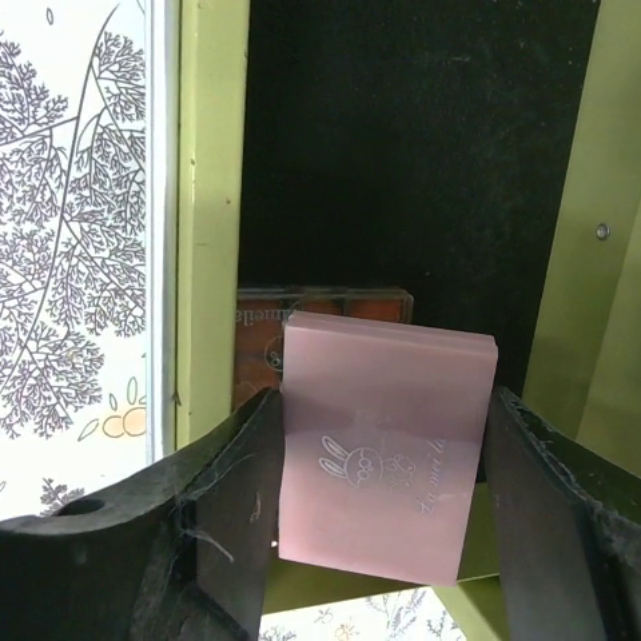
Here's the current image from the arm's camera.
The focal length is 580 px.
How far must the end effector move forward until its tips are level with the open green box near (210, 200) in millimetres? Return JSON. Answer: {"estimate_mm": 16}
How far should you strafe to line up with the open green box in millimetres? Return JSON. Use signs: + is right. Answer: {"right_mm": -36}
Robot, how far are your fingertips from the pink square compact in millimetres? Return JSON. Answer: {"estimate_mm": 16}
